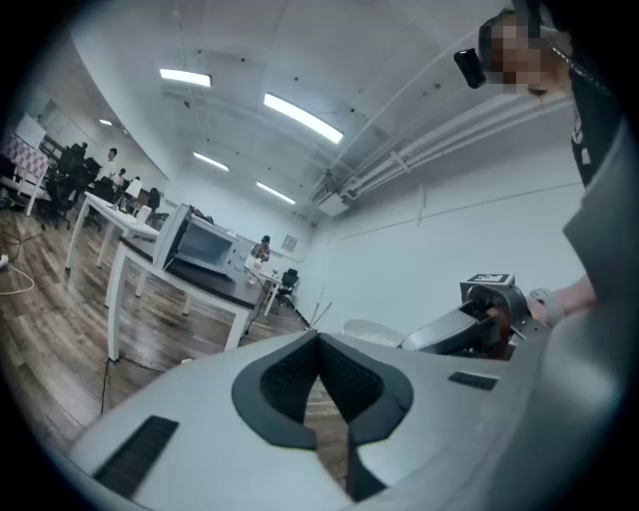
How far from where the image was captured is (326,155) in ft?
8.898

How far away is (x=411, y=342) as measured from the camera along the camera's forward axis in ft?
0.386

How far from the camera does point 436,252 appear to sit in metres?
1.371

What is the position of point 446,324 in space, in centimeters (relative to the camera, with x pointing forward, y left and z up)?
(11.2, -12.1, -6.5)

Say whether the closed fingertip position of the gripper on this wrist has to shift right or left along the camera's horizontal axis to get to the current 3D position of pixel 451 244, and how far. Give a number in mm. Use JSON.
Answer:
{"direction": "right", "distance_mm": 1324}

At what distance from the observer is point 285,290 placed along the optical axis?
13.872 feet

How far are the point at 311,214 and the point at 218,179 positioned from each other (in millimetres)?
3420

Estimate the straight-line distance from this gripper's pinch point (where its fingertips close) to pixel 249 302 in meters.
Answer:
0.586

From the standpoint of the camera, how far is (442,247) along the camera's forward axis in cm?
132.5

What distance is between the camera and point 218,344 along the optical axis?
47.21 inches

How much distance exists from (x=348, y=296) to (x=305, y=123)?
2.648 m

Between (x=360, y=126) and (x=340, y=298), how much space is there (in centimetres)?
291.9

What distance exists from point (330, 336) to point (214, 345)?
1665 mm

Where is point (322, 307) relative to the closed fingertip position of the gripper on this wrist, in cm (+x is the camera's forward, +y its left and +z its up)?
(278.9, -5.7, -95.4)

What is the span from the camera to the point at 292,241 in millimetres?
5271

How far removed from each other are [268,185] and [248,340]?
3.993m

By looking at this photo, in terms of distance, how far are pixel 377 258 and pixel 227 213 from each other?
4.703 m

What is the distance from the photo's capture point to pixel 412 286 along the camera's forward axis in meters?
1.485

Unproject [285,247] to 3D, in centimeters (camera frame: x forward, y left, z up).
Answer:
(517.7, 120.5, 34.8)

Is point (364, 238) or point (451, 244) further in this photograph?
point (364, 238)

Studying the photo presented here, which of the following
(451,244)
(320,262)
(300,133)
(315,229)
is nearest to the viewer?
(451,244)

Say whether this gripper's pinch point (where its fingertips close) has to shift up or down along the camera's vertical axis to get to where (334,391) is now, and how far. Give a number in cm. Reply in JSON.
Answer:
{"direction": "down", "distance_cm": 3.4}

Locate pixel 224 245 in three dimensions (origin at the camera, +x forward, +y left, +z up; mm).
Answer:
(889, 621, 78)

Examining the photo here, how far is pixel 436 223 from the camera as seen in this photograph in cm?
147.5

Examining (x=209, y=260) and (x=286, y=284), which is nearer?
(x=209, y=260)

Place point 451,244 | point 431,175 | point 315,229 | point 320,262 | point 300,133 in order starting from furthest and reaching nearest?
point 315,229, point 320,262, point 300,133, point 431,175, point 451,244

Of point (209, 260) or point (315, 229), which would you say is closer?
point (209, 260)
